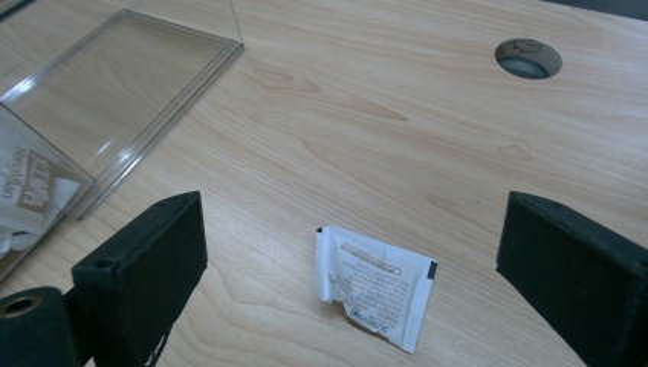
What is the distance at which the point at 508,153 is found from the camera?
21.7 cm

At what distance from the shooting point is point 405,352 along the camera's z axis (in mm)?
161

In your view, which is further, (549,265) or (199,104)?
(199,104)

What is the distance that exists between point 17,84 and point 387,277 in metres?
0.347

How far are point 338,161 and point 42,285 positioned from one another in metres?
0.191

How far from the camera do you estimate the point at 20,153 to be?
196 millimetres

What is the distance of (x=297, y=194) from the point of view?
0.692ft

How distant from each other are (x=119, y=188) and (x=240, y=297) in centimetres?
11.7

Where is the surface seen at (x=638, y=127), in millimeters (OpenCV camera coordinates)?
(210, -37, 221)

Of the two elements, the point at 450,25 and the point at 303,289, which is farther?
the point at 450,25

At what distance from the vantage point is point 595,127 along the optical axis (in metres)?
0.224

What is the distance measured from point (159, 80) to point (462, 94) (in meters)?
0.243

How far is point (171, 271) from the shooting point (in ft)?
0.242

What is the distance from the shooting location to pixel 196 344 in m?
0.169

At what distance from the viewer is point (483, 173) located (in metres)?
0.211

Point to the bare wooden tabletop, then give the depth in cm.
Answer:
(367,138), 23.1 cm

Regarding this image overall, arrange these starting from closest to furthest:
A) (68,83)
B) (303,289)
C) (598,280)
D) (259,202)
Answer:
(598,280)
(303,289)
(259,202)
(68,83)

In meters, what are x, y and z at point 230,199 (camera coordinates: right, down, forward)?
(-0.060, 0.010, 0.212)
